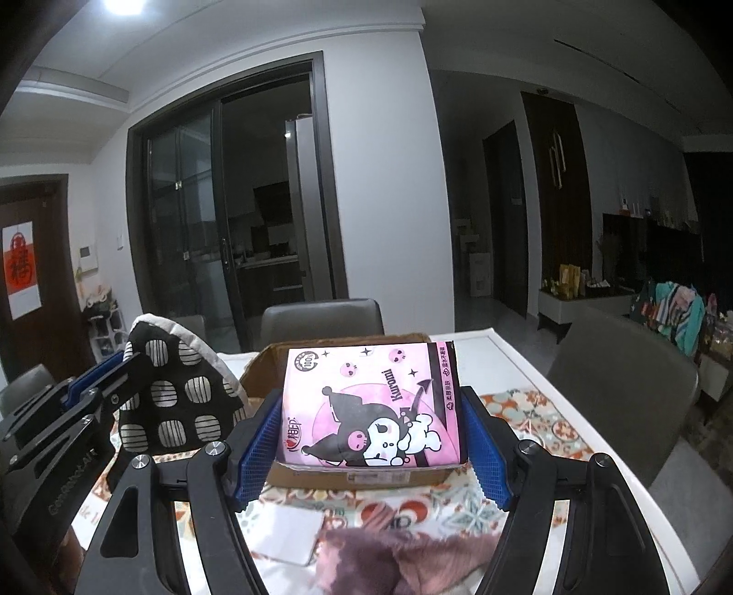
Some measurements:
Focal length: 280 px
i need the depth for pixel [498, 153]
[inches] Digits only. 102.2
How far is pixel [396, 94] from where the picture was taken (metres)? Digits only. 1.197
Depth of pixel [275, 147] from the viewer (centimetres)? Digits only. 308.9
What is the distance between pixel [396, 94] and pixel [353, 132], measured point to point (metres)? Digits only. 0.343
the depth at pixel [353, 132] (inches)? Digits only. 50.2
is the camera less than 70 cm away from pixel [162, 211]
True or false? False
